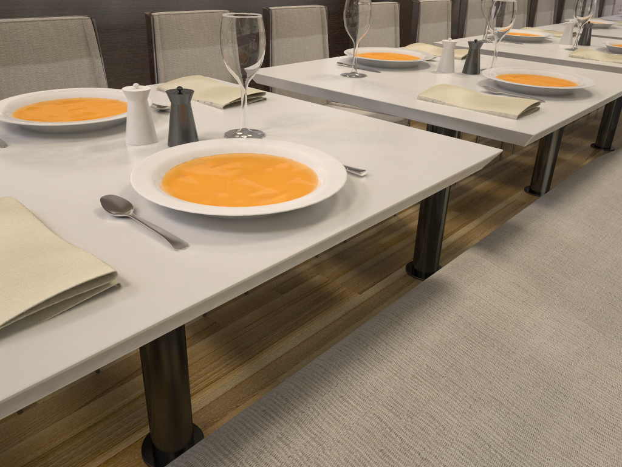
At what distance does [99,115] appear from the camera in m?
1.11

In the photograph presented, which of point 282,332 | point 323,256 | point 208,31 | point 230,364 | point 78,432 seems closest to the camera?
point 78,432

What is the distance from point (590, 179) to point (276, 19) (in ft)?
4.52

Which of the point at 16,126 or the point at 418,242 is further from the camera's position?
the point at 418,242

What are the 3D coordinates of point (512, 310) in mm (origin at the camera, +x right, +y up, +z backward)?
(387, -190, -1030)

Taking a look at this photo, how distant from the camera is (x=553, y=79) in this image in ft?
5.41

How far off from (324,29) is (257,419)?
2086 millimetres

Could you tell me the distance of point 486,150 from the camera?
1045mm

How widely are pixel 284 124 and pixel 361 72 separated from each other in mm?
683

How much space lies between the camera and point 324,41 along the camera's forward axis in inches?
98.6

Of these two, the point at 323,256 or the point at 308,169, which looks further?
the point at 323,256

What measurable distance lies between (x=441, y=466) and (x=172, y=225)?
0.48 m

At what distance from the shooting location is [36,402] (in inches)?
56.2

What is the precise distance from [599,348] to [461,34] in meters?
2.88

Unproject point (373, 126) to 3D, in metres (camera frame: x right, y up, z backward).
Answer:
(0.14, 0.19, -1.18)

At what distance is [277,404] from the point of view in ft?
2.47

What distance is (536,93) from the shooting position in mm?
1522

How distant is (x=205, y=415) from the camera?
1.41 meters

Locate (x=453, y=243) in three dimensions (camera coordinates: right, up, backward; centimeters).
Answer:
(62, -14, -232)

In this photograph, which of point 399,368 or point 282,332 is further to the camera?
point 282,332

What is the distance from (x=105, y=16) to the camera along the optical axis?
2.79m

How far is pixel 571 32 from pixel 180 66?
1.85 meters

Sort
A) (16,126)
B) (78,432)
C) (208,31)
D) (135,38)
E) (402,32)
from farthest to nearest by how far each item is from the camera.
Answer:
(402,32)
(135,38)
(208,31)
(78,432)
(16,126)
